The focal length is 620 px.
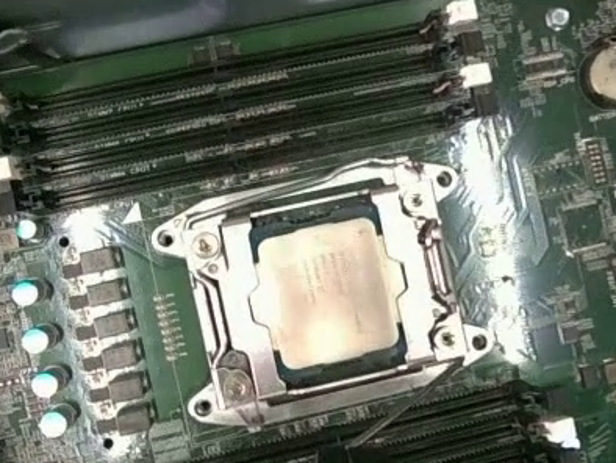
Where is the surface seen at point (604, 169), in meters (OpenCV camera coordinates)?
(0.103, -0.021, 0.214)

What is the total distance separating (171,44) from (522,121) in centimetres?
12.1

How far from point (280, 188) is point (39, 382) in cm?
9.6

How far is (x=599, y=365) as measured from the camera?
212 millimetres

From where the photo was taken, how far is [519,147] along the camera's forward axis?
0.212 meters

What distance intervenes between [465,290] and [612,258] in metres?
0.054

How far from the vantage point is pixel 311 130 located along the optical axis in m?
0.206

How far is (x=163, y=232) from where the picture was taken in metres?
0.202

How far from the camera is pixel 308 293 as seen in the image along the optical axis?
197mm

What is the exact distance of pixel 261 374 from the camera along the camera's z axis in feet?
0.643

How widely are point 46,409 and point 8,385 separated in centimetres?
1.4

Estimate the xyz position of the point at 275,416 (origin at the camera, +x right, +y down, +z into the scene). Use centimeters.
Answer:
(-1.0, 6.0, 20.1)

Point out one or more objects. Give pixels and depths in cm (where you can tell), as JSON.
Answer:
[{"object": "cpu cover", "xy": [430, 265], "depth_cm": 20.2}, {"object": "thin wire lever", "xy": [396, 413]}]

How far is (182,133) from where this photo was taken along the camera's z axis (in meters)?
0.200

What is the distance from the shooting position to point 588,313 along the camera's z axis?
0.212 m
